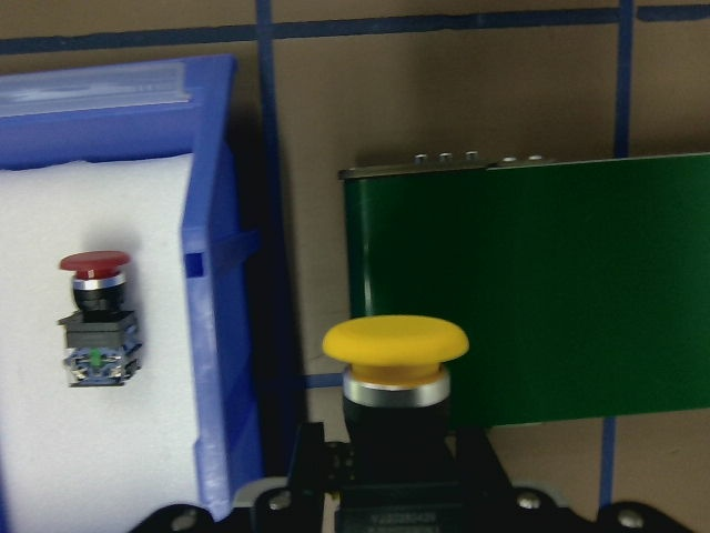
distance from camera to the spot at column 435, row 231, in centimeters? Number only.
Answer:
29.2
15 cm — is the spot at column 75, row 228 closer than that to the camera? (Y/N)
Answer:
N
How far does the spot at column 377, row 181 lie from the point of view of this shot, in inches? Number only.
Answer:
11.2
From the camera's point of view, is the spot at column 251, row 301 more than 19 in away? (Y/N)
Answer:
N
